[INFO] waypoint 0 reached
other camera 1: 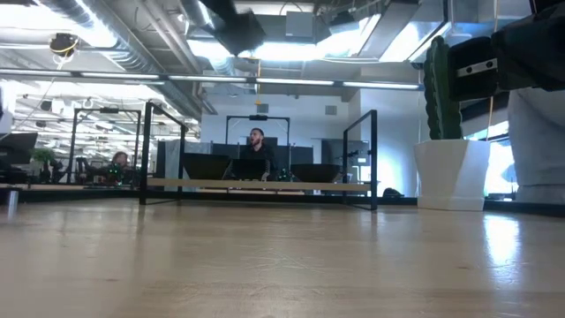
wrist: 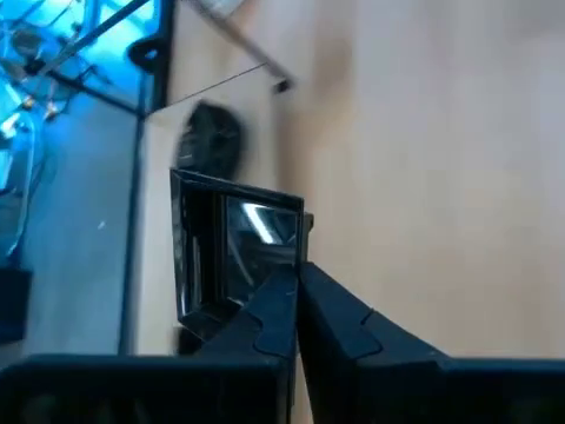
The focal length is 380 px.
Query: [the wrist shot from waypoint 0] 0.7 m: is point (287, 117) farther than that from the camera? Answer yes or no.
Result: no
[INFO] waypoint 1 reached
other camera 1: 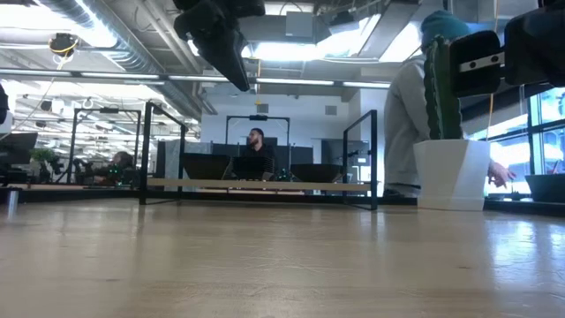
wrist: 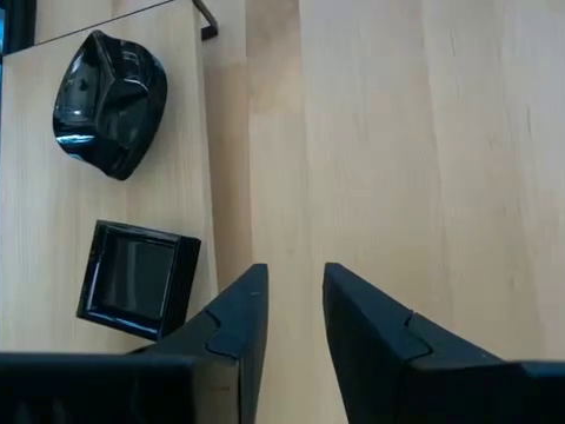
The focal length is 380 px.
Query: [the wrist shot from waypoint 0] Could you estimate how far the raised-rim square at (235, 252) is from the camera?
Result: 0.127 m
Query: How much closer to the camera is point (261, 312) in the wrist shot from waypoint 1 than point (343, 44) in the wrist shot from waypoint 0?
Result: 0.333 m
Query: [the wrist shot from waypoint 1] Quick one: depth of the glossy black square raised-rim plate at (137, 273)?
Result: 0.240 m
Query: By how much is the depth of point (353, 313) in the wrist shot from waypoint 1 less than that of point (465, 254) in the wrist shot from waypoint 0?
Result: 0.223 m
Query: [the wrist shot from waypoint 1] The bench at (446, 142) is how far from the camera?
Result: 0.269 m
